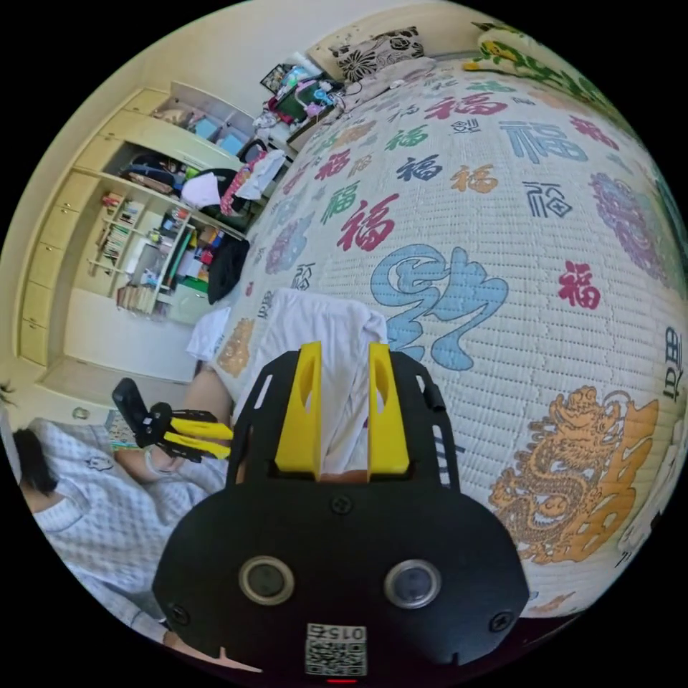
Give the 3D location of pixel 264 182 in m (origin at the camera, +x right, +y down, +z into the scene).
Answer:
(-0.507, -1.042, 0.940)

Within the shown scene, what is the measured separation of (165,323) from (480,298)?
2915 millimetres

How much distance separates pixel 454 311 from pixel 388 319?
2.75 inches

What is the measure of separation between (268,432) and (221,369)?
1.763 ft

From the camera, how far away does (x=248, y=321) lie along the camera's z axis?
0.474 metres

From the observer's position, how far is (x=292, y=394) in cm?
8.3

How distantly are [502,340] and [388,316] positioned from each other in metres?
0.117

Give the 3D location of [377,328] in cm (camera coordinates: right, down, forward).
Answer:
(3.4, -2.4, 21.7)

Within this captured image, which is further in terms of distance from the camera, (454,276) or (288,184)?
(288,184)

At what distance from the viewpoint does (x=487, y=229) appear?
15.7 cm

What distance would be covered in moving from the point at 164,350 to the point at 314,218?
2.757 m

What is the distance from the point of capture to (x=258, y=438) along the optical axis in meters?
0.066

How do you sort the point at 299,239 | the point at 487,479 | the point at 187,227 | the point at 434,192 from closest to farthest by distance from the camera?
the point at 487,479 → the point at 434,192 → the point at 299,239 → the point at 187,227

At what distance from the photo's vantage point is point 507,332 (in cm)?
13.8

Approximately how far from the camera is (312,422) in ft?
0.238

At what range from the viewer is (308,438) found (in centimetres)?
6.7

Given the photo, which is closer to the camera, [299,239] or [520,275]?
[520,275]

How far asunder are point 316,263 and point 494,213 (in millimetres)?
275

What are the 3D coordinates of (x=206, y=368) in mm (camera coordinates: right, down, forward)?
(-459, 58, 575)

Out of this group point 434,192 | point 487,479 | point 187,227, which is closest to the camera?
point 487,479

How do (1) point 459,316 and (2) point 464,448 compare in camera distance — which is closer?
(2) point 464,448

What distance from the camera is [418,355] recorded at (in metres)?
0.186

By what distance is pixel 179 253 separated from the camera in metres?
1.495
